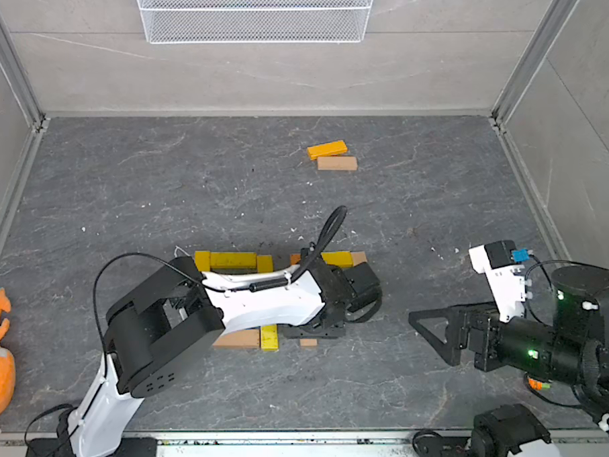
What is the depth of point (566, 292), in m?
0.492
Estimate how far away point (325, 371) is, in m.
0.843
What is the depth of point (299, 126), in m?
1.216
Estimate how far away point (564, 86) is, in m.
1.052
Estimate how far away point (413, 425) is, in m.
0.794
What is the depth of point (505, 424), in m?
0.667
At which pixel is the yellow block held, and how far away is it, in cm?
(219, 261), 96.2 cm
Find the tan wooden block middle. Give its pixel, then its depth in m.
(328, 163), 1.122 m
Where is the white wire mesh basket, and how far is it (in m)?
(321, 5), 0.898 m
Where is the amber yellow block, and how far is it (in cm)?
(338, 147), 116.2 cm
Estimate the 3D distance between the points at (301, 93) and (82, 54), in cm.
52.6
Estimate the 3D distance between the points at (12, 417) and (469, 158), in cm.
106.1
